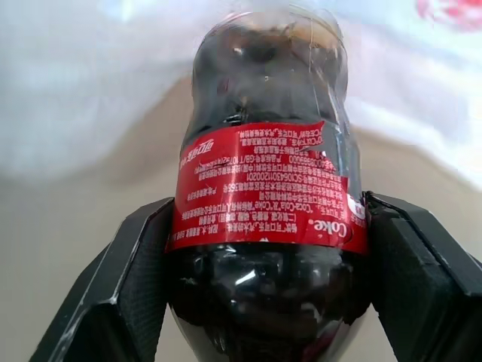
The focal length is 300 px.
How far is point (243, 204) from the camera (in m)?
0.069
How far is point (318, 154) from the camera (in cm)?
7.4
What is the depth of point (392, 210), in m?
0.077
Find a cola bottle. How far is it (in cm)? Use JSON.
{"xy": [266, 250], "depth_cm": 6.5}
